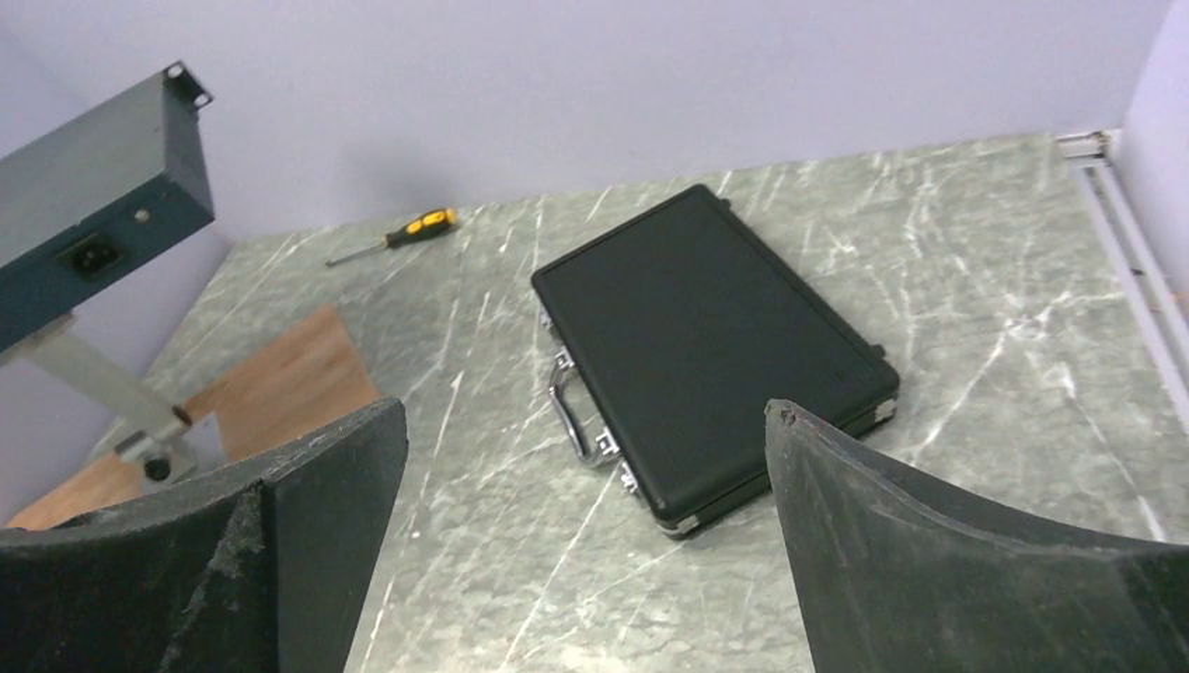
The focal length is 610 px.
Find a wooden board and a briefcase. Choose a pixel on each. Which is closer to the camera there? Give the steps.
Wooden board: at (299, 384), depth ≈ 69.5 cm
Briefcase: at (700, 335), depth ≈ 50.9 cm
Depths: 50.9 < 69.5
Closer to the camera: briefcase
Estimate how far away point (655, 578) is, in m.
0.46
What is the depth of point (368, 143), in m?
0.78
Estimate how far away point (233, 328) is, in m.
0.82
